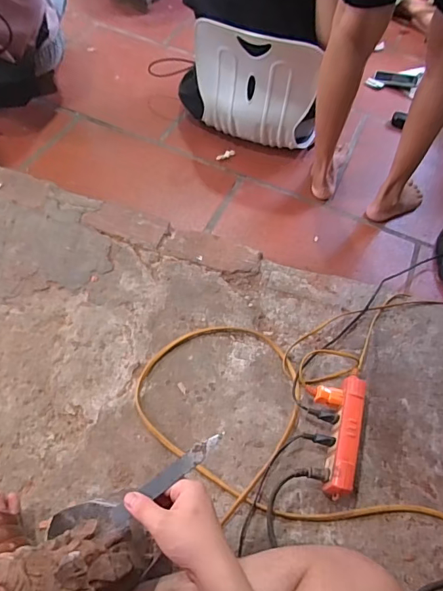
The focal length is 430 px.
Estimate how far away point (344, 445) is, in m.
0.707
